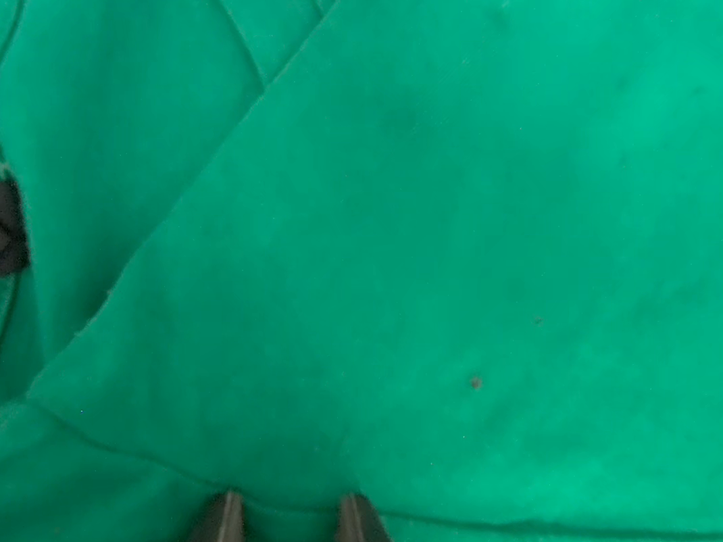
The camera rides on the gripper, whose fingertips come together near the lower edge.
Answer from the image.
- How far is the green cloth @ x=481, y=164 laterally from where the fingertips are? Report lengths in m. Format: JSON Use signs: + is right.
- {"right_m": 0.040}
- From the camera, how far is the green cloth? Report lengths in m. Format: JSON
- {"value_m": 0.099}
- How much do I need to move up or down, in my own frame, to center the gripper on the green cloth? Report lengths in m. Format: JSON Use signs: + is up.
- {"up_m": 0.061}
